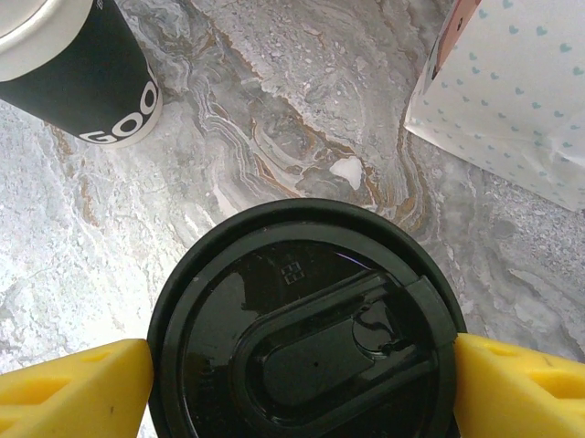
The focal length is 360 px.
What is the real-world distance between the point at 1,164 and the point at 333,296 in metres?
0.262

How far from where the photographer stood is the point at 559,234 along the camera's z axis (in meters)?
0.206

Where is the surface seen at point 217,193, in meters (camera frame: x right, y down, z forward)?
(-0.048, -0.016, 0.225)

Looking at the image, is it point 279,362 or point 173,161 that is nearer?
point 279,362

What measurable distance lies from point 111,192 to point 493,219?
23.7 centimetres

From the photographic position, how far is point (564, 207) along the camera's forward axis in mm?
207

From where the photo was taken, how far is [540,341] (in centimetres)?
19.5

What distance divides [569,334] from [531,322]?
20 mm

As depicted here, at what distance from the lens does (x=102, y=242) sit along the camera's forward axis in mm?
223

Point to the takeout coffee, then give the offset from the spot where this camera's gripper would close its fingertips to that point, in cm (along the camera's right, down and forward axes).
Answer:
(302, 319), offset (0.1, -1.0, -0.4)

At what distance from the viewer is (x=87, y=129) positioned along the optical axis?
0.198 m

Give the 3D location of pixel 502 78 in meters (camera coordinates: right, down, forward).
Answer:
(0.086, -0.058, 0.145)

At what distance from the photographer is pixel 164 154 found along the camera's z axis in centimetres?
23.3

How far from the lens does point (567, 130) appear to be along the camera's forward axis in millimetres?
148

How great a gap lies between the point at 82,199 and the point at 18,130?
7.3 cm

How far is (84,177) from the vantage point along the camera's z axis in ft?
0.764

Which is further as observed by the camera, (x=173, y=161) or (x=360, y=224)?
(x=173, y=161)
